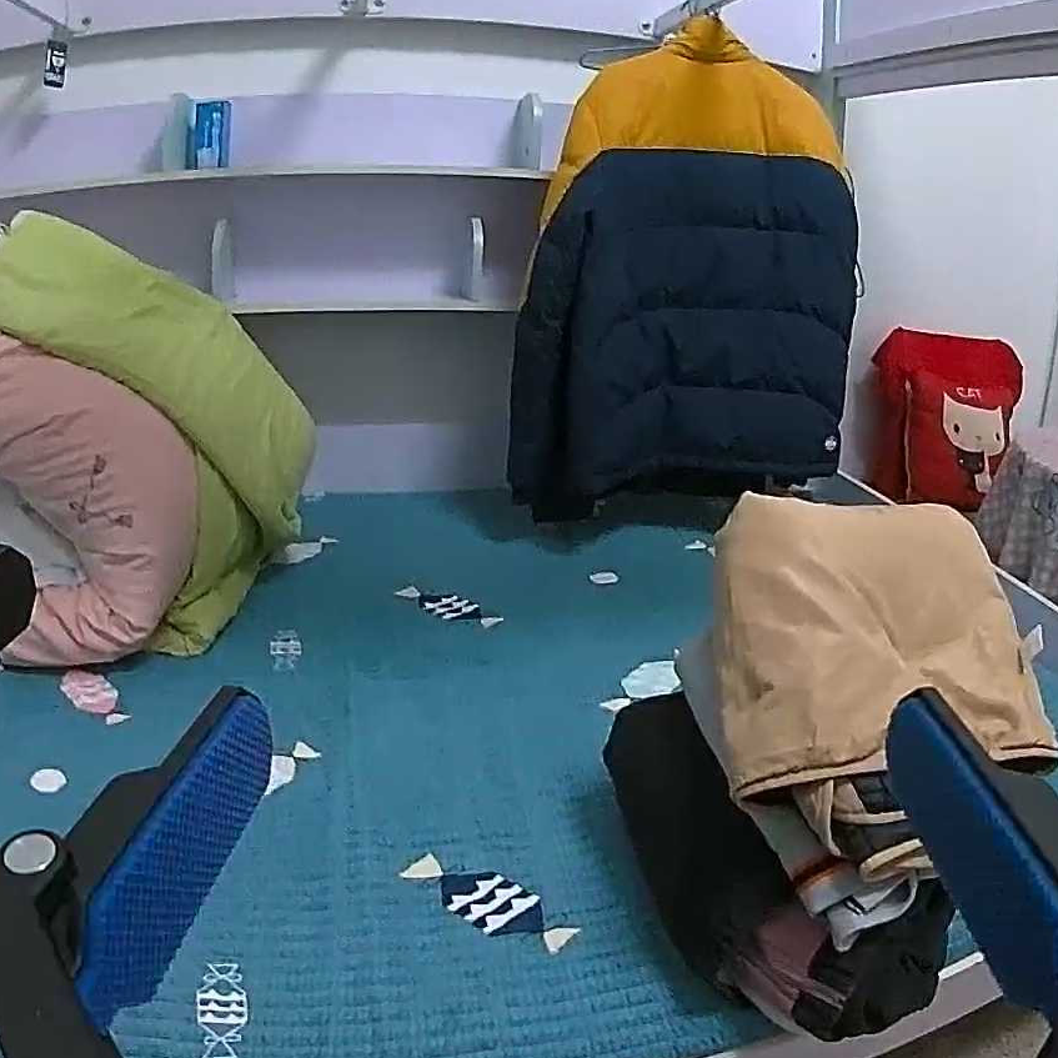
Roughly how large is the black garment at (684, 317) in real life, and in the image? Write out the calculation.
Actual span ≈ 53.5 cm
Endpoints: (677, 474), (692, 151)
Apparent span = √((692 − 677)² + (474 − 151)²) = 323 px
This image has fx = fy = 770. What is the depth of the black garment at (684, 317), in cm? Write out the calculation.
Distance from the camera = focal length × actual span / apparent span = 770 × 53.5 / 323 = 127.5 cm
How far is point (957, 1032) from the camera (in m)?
0.72
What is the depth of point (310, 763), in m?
0.74
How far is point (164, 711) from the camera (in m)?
0.78
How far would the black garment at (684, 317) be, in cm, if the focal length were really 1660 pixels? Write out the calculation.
Distance from the camera = focal length × actual span / apparent span = 1660 × 53.5 / 323 = 275.0 cm
